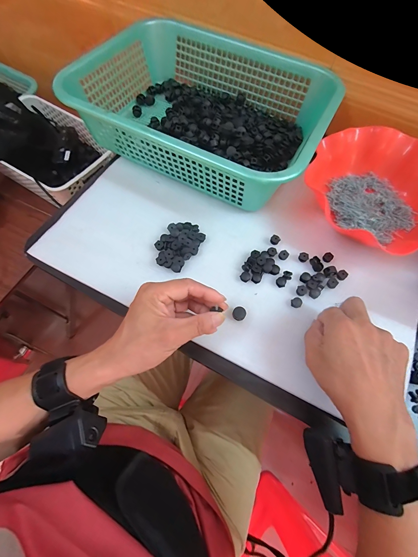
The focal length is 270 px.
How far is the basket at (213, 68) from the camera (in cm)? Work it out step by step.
Opposite edges: (73, 61), (310, 161)
True size ≈ 43.1 cm
Size in pixels = sqrt((310 - 73)^2 + (161 - 61)^2) = 257 px
Distance from the camera = focal length * true size / size in pixels = 270 * 43.1 / 257 = 45.3 cm
